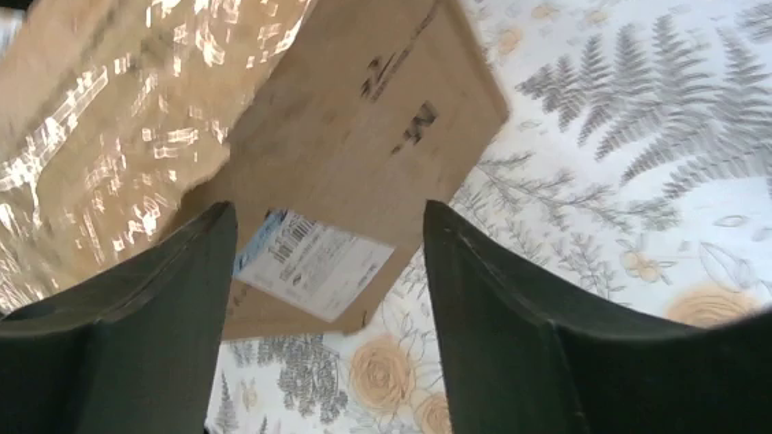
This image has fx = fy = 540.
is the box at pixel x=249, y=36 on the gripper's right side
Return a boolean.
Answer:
False
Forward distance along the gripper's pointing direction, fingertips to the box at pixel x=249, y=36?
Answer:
3.4 cm.
